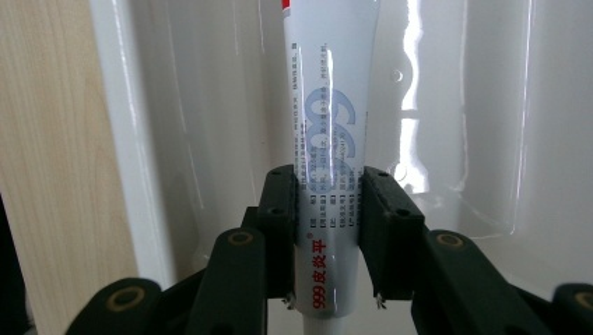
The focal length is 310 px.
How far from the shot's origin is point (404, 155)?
18.5cm

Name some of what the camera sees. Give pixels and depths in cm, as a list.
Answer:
- ointment tube [332, 105]: 8.4 cm

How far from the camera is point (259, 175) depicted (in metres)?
0.191

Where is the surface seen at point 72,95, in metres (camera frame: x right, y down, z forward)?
(-0.134, -0.043, 0.180)

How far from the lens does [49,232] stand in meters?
0.196

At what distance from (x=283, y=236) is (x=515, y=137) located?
0.580 feet

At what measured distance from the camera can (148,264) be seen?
20.0cm

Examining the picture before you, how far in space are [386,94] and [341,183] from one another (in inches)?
4.28

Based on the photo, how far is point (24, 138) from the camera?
0.185 m

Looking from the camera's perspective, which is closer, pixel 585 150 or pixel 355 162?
pixel 355 162

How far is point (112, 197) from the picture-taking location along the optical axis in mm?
191

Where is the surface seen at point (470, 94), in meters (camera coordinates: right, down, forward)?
(0.103, -0.043, 0.178)

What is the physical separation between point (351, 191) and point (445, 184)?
124mm

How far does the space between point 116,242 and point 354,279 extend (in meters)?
0.168

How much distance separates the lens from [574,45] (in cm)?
17.2

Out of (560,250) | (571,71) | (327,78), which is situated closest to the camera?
(327,78)

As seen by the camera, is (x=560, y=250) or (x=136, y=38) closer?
(x=136, y=38)

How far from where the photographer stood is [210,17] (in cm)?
17.4
